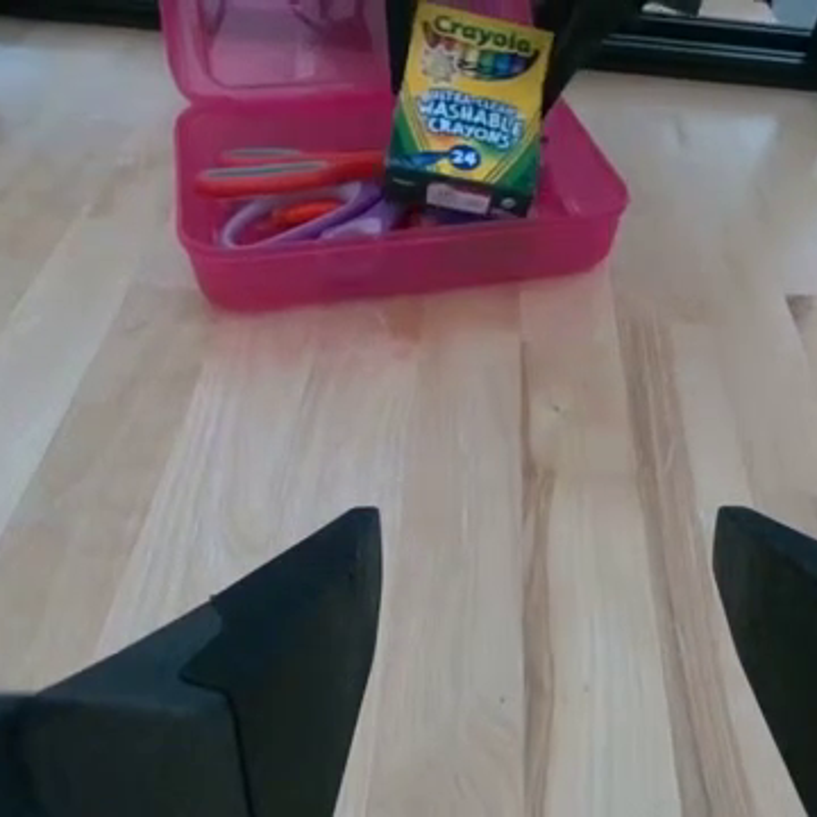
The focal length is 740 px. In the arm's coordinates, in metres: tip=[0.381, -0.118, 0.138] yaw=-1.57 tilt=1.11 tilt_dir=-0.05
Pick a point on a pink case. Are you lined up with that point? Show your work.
Pink case: pixel (323, 259)
Going straight down, the gripper lands: below the picture
Offset right in the picture ≈ -0.074 m
Offset up in the picture ≈ 0.216 m
Picture right, in the arm's axes = (cos(yaw), sin(yaw)) = (cos(-1.57), sin(-1.57)) = (0.001, -1.000)
Picture up, in the arm's axes = (-sin(yaw), cos(yaw)) = (1.000, 0.001)
Move = offset right × picture right + offset up × picture up = -0.074 × (0.001, -1.000) + 0.216 × (1.000, 0.001) = (0.216, 0.074) m
New position = tip + move = (0.381, -0.118) + (0.216, 0.074) = (0.597, -0.044) m
Distance to move = √(0.216² + 0.074²) = 0.228 m
Lined up (within 0.02 m)? 0.228 ≥ 0.02, so no
